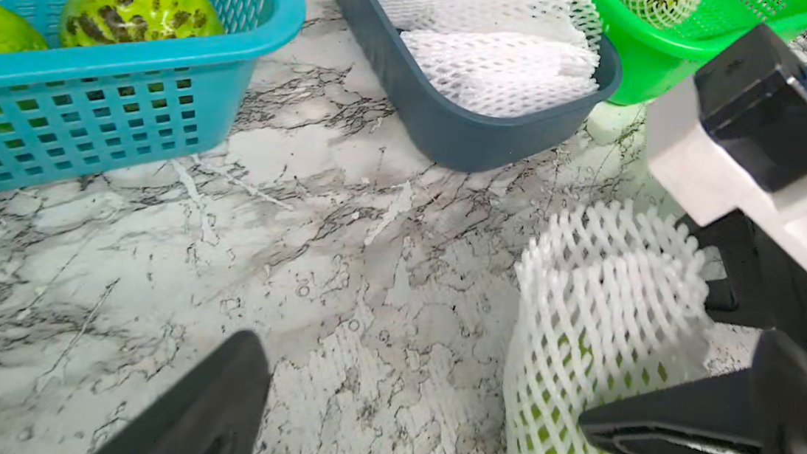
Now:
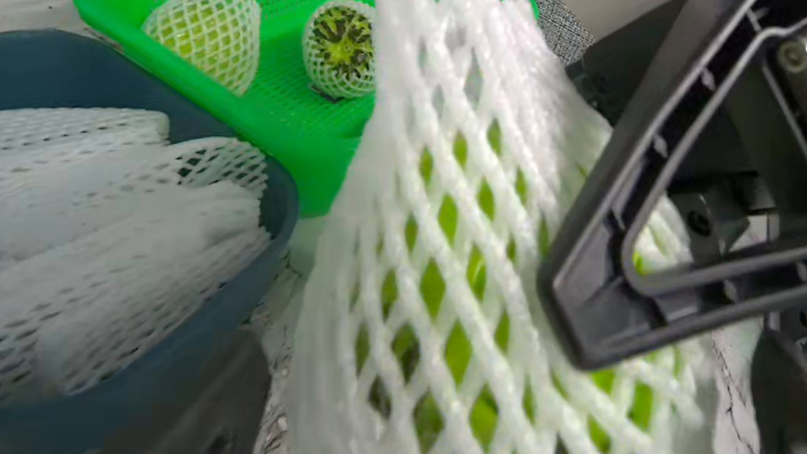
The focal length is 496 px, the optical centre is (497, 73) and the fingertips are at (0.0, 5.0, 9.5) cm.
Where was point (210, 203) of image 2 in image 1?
[566, 44]
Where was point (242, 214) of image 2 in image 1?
[585, 61]
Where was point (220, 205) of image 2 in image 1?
[571, 48]
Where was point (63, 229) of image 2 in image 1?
[480, 24]
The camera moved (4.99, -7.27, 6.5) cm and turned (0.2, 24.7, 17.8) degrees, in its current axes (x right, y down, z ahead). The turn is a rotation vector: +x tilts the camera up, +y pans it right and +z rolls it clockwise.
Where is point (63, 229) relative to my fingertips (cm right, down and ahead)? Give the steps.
Match in image 1: (480, 24)
Lens distortion: small
Without the rotation = (480, 24) rotated by (-0.2, -24.7, -17.8) degrees = (235, 64)
Shift in x = 235 - 63 = 172 px
Pixels from centre = 235 - 497 = -262 px
Depth = (focal length * move right - pixels from centre * move ahead) / shift = (496 * 4.99 - (-262) * 6.5) / 172 = (2475.04 - (-1703)) / 172 = 4178.04 / 172 = 24.3 cm
Right of the camera: about -21.4 cm
Down from the camera: about 7.2 cm
From the fingertips = (right, down, depth) - fingertips = (-21.4, 7.2, 24.3) - (0.0, 5.0, 9.5) = (-21.4, 2.2, 14.8) cm
Between the fingers? no
